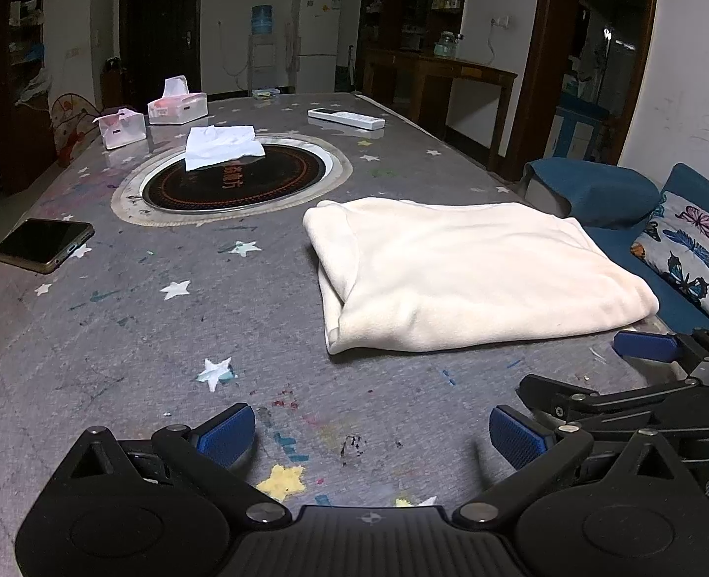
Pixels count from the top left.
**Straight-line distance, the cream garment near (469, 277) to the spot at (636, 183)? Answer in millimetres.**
around 1402 mm

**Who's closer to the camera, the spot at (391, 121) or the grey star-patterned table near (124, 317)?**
the grey star-patterned table near (124, 317)

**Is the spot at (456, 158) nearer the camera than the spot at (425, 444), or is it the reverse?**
the spot at (425, 444)

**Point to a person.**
no person in this image

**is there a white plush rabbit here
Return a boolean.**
false

